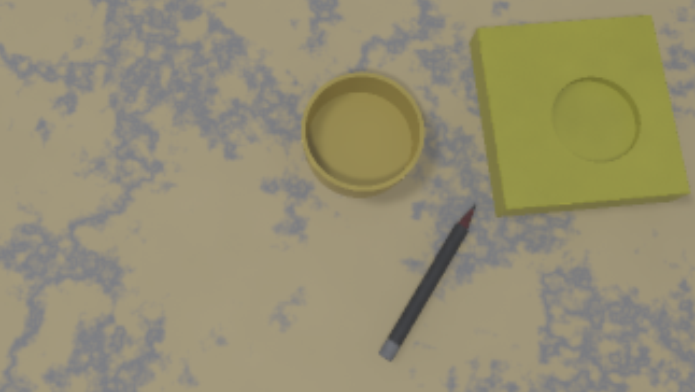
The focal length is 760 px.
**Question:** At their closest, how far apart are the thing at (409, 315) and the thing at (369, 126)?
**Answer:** 4.0cm

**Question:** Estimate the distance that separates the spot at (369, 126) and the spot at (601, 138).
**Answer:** 13.6cm

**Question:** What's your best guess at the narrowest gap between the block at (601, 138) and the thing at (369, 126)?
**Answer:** 4.1cm

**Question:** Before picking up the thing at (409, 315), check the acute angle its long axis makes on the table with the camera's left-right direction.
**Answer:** 58 degrees

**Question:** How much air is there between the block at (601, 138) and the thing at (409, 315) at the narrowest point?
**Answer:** 1.2cm

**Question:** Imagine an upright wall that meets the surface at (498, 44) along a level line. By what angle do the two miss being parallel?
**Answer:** 90 degrees

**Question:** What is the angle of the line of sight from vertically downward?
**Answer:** 13 degrees

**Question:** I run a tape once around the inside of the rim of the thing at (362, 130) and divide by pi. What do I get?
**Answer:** 6.5cm

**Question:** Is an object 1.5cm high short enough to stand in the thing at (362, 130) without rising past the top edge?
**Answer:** yep

